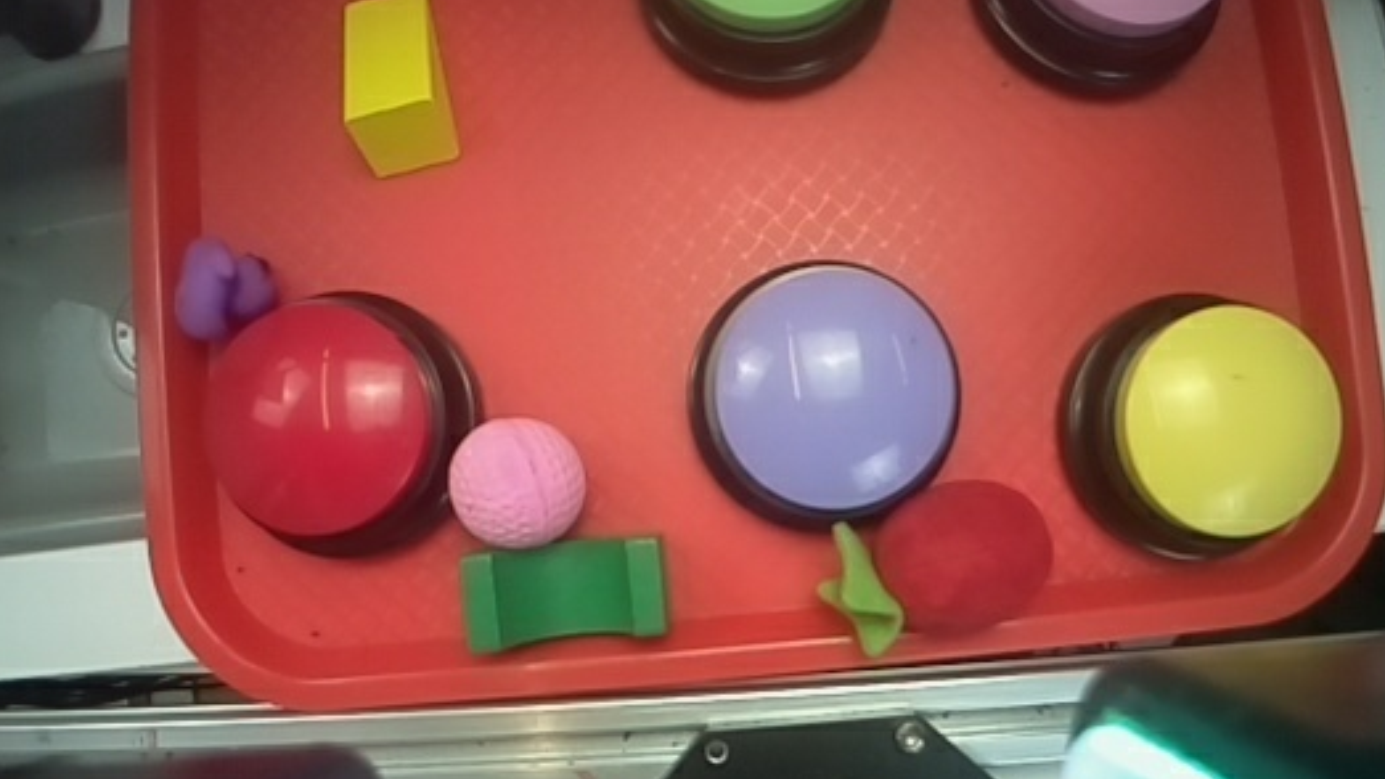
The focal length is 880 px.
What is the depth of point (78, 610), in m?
0.33
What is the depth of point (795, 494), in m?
0.30
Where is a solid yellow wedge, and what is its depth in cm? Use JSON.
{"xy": [398, 80], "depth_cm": 30.1}
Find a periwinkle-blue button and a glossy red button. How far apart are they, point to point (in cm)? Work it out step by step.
Periwinkle-blue button: at (830, 393), depth ≈ 29.3 cm
Glossy red button: at (329, 414), depth ≈ 28.7 cm
Offset in the image plane ≈ 16.7 cm
Depth offset = 29.3 - 28.7 = 0.6 cm
Total distance = √(offset in the image plane² + depth offset²) = √(16.7² + 0.6²) = 16.7 cm
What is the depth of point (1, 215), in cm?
33.4
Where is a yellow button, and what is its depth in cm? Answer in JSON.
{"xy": [1227, 419], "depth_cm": 28.5}
